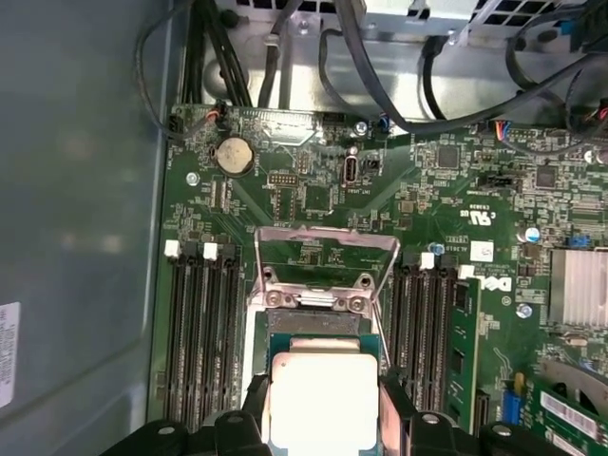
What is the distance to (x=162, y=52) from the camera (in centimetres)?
20.6

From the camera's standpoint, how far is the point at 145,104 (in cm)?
18.3

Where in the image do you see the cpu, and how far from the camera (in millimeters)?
(323,404), 150 millimeters

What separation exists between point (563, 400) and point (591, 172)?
5.22 inches

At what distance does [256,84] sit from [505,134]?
15.0cm

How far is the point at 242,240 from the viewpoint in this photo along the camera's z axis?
217 mm

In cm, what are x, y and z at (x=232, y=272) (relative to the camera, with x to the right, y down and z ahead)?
(-4.0, 2.2, 21.3)

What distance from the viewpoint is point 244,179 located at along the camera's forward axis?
0.716ft

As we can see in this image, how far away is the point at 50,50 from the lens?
120 mm

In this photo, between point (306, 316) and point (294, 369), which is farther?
point (306, 316)

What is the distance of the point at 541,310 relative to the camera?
21.7 cm

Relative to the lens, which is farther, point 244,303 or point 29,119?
point 244,303

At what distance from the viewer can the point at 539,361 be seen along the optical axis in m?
0.216

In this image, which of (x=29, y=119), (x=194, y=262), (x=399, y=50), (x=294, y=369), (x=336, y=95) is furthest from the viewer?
(x=399, y=50)

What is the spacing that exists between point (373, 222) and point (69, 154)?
0.498 feet

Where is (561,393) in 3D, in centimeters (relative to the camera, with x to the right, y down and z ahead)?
(12.4, 7.7, 17.8)

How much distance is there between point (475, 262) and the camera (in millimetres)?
218

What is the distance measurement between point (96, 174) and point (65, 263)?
39 mm
